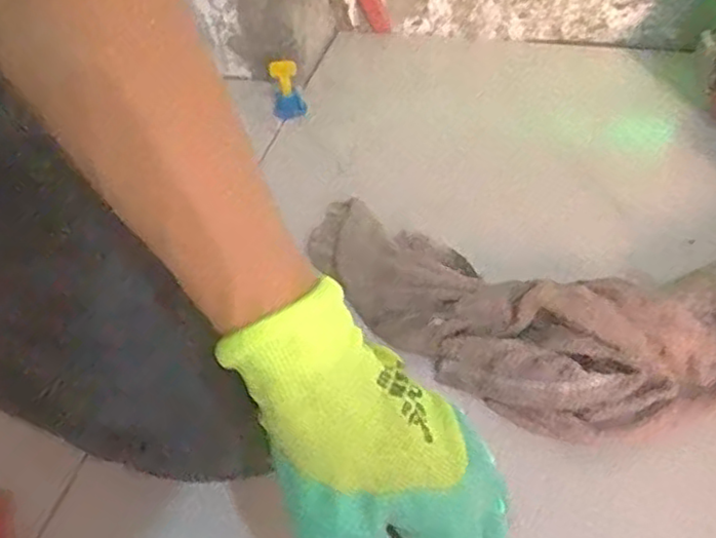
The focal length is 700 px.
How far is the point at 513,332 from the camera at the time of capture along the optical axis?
18.18 inches

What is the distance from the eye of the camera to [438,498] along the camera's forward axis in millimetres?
272

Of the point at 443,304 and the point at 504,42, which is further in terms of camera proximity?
the point at 504,42

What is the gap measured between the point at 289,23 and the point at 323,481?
0.571 metres

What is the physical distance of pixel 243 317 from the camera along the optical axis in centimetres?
28.4

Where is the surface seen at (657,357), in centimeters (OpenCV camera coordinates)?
(18.9, 5.6, 43.3)

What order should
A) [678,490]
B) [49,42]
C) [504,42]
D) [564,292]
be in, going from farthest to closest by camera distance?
[504,42], [564,292], [678,490], [49,42]

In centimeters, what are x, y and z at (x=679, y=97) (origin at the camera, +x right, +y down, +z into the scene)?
(31.6, -16.9, 67.8)

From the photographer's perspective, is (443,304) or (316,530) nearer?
(316,530)

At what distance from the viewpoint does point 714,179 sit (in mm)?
596

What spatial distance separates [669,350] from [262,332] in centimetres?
28.9

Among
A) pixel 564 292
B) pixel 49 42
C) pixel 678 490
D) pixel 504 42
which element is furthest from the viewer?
pixel 504 42

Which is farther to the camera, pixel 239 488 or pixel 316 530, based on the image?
pixel 239 488

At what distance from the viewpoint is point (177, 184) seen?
10.77 inches

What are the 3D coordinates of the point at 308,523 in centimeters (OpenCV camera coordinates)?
(-2.0, 10.2, 28.1)

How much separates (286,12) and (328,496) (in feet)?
1.893

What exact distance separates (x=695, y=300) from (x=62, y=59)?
413 millimetres

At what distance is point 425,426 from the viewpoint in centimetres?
28.6

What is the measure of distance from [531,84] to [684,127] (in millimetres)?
182

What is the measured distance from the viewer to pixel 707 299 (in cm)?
47.4

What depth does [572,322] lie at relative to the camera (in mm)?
445

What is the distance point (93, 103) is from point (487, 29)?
0.614 metres

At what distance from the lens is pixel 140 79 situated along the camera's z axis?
27.4 cm
